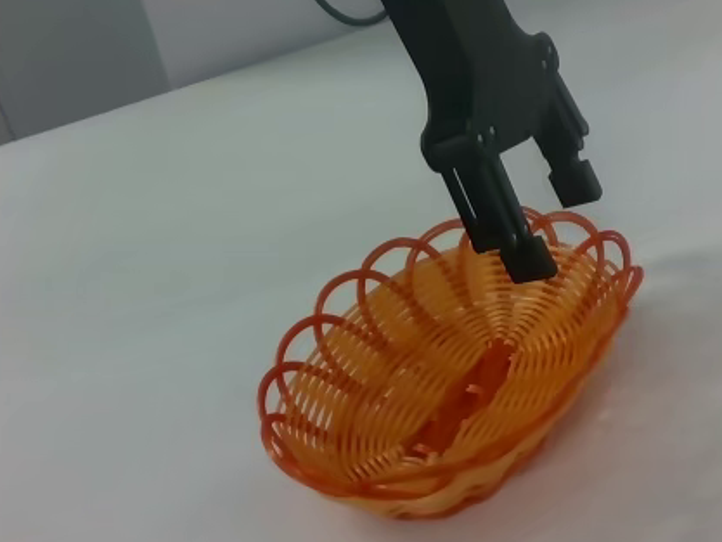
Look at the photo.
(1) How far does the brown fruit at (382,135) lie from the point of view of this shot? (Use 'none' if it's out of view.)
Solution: none
(2) Estimate the real-world distance between pixel (693,245) and the basket at (447,376). (Use 'none' if it's out of view.)
Solution: 0.164 m
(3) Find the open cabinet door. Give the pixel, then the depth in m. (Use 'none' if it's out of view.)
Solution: none
(4) Give the range difference of pixel (265,186) relative to pixel (703,274).
Solution: 0.195 m
